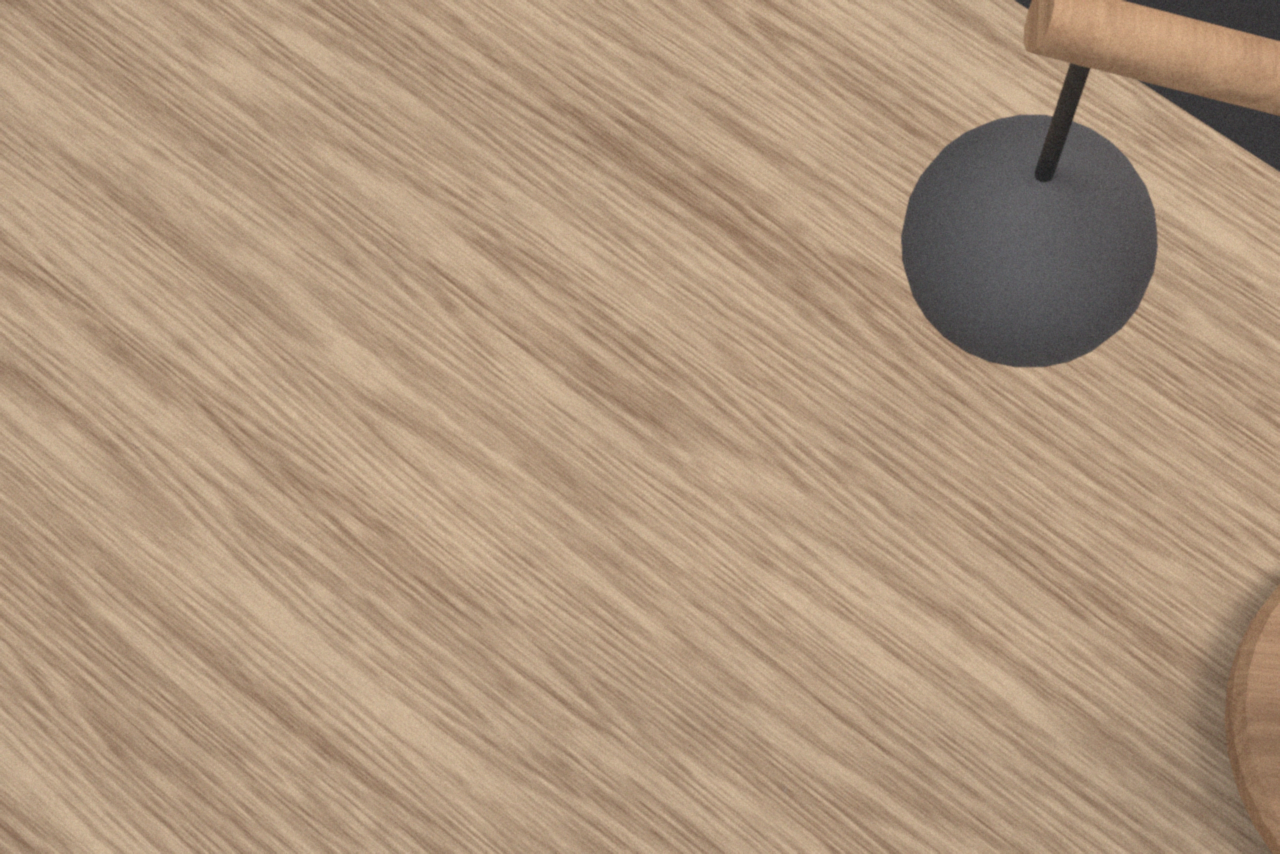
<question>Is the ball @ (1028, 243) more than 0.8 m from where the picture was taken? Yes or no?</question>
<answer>no</answer>
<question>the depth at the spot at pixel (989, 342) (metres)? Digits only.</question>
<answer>0.363</answer>
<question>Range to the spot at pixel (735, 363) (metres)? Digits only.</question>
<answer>0.648</answer>
